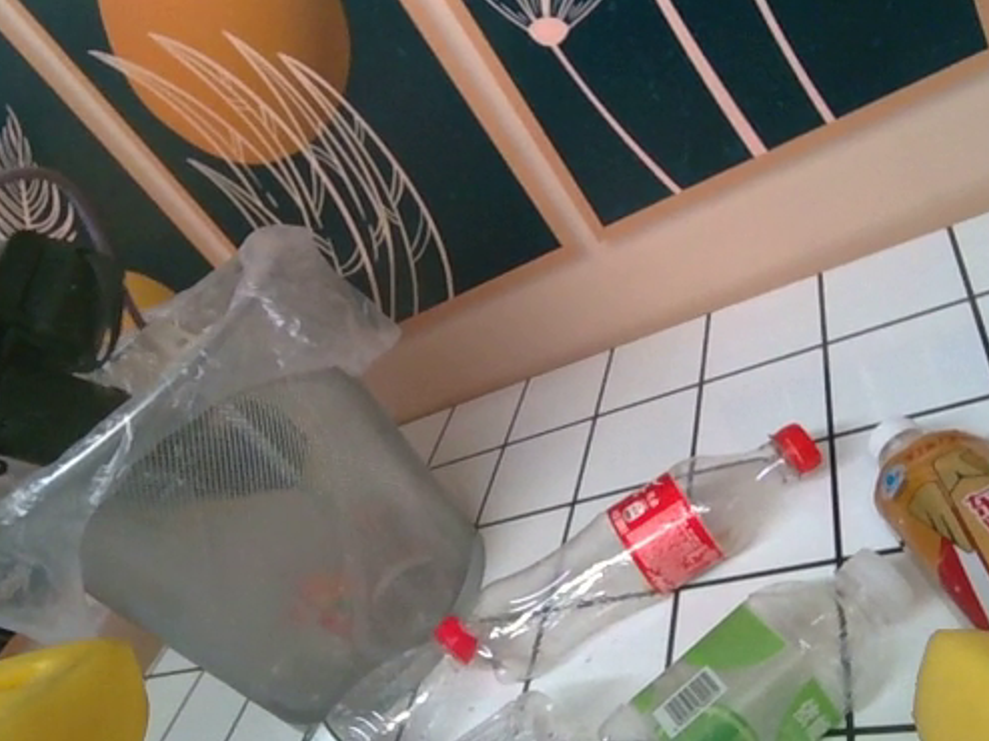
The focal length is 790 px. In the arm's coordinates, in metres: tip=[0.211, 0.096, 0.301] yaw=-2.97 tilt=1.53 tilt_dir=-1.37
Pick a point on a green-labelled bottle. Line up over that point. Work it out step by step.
Green-labelled bottle: at (751, 699)
Where the gripper would land: below the picture
Gap right in the picture ~ -0.034 m
Gap up in the picture ~ 0.169 m
Picture right, in the arm's axes = (cos(yaw), sin(yaw)) = (cos(-2.97), sin(-2.97)) = (-0.985, -0.171)
Picture up, in the arm's axes = (-sin(yaw), cos(yaw)) = (0.171, -0.985)
Move = gap right * picture right + gap up * picture up = -0.034 * (-0.985, -0.171) + 0.169 * (0.171, -0.985) = (0.062, -0.161) m
Target = tip + move = (0.211, 0.096) + (0.062, -0.161) = (0.273, -0.065) m
Distance to move = sqrt(0.062**2 + (-0.161)**2) = 0.173 m
Lined up already (within 0.02 m)? 0.173 >= 0.02, so no
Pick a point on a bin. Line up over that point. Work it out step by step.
Bin: at (253, 537)
Where the gripper would land: below the picture
Gap right in the picture ~ -0.271 m
Gap up in the picture ~ 0.312 m
Picture right, in the arm's axes = (cos(yaw), sin(yaw)) = (cos(-2.97), sin(-2.97)) = (-0.985, -0.171)
Picture up, in the arm's axes = (-sin(yaw), cos(yaw)) = (0.171, -0.985)
Move = gap right * picture right + gap up * picture up = -0.271 * (-0.985, -0.171) + 0.312 * (0.171, -0.985) = (0.320, -0.261) m
Target = tip + move = (0.211, 0.096) + (0.320, -0.261) = (0.531, -0.165) m
Distance to move = sqrt(0.320**2 + (-0.261)**2) = 0.413 m
Lined up already (within 0.02 m)? 0.413 >= 0.02, so no
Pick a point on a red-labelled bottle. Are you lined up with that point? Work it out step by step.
Red-labelled bottle: at (671, 533)
Where the gripper would land: below the picture
Gap right in the picture ~ -0.050 m
Gap up in the picture ~ 0.292 m
Picture right, in the arm's axes = (cos(yaw), sin(yaw)) = (cos(-2.97), sin(-2.97)) = (-0.985, -0.171)
Picture up, in the arm's axes = (-sin(yaw), cos(yaw)) = (0.171, -0.985)
Move = gap right * picture right + gap up * picture up = -0.050 * (-0.985, -0.171) + 0.292 * (0.171, -0.985) = (0.099, -0.279) m
Target = tip + move = (0.211, 0.096) + (0.099, -0.279) = (0.310, -0.183) m
Distance to move = sqrt(0.099**2 + (-0.279)**2) = 0.296 m
Lined up (within 0.02 m)? 0.296 >= 0.02, so no
